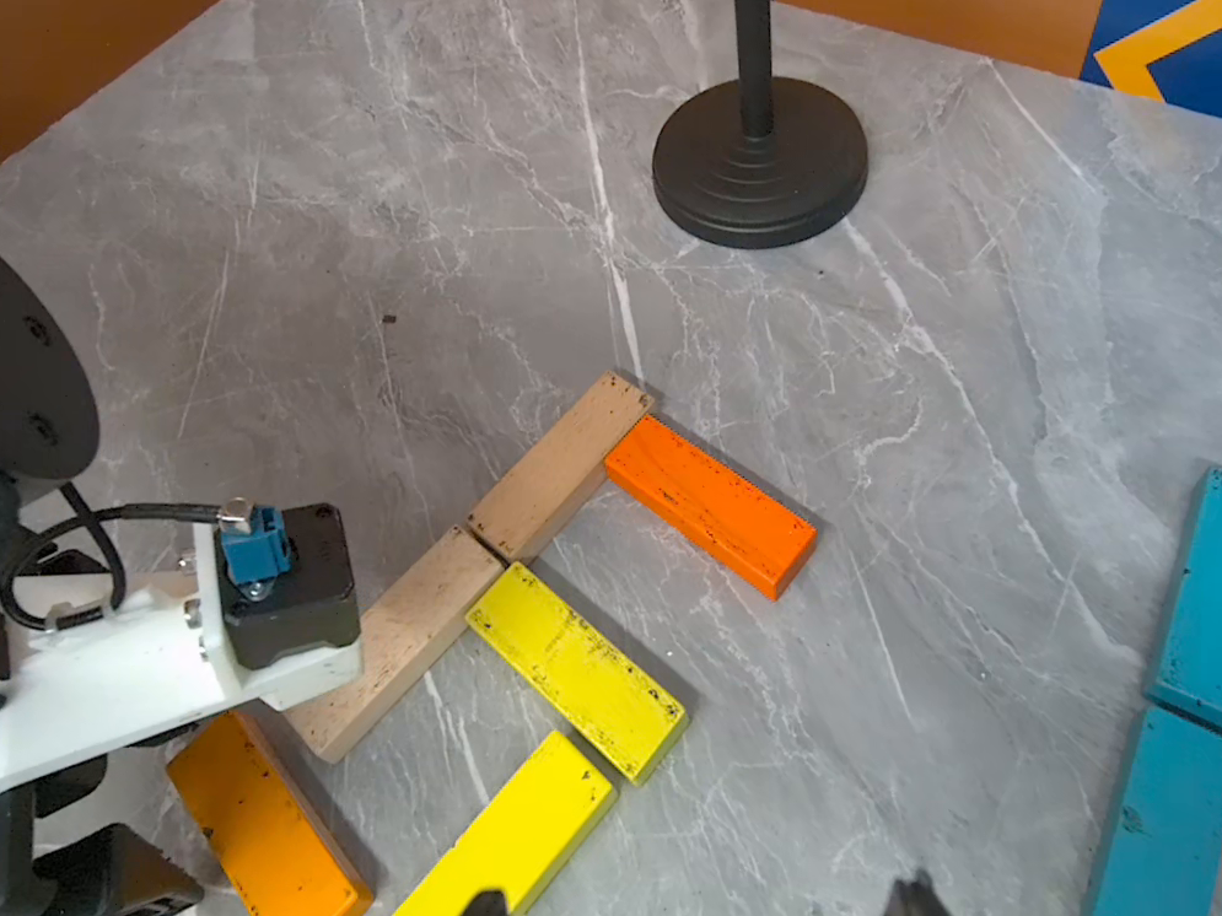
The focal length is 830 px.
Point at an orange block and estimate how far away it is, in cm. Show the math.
Position in the image: (733, 522)
Opposite edges: (621, 441), (799, 567)
Span in the image = √((799 − 621)² + (567 − 441)²) = 218 px
True span ≈ 9.1 cm
Depth = focal length × true span / span in the image = 830 × 9.1 / 218 = 34.6 cm
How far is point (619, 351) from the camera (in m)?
0.398
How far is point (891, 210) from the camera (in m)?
0.428
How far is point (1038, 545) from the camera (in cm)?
32.5
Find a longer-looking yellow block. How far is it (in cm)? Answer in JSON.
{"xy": [521, 839], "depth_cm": 27.6}
